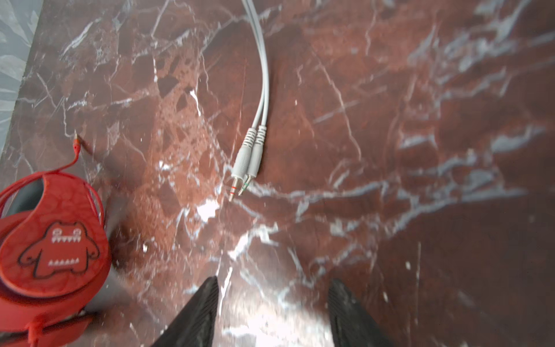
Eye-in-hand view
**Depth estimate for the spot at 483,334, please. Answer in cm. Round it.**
8 cm

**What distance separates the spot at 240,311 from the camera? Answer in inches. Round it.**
5 in

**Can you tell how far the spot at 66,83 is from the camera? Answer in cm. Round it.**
30 cm

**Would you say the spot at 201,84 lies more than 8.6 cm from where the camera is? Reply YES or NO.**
YES

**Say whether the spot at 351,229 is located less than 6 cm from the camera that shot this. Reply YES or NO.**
NO

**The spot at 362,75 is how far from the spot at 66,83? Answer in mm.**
422 mm

